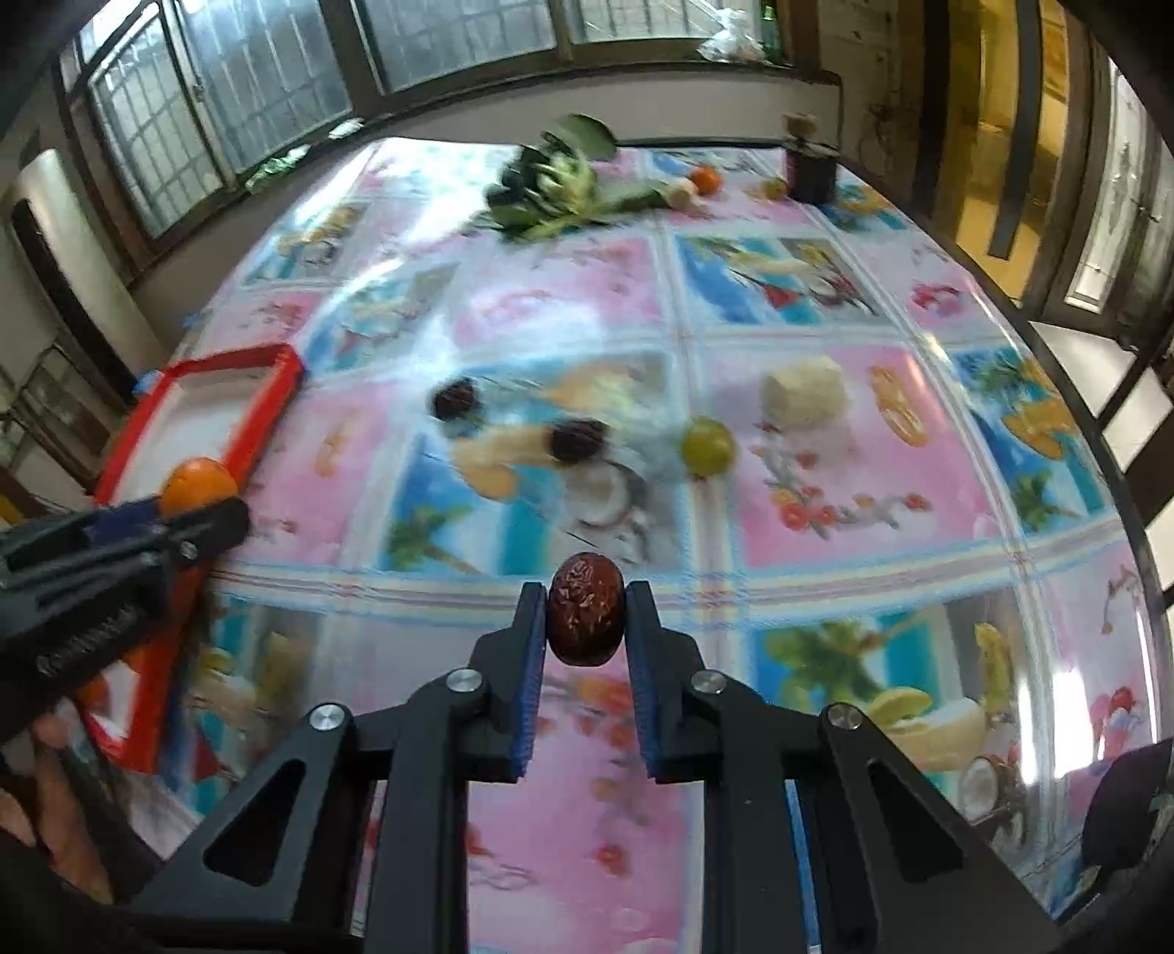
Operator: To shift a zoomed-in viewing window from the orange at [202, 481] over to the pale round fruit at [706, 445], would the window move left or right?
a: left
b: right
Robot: b
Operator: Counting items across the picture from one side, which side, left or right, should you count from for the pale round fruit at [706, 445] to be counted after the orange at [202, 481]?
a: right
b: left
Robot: b
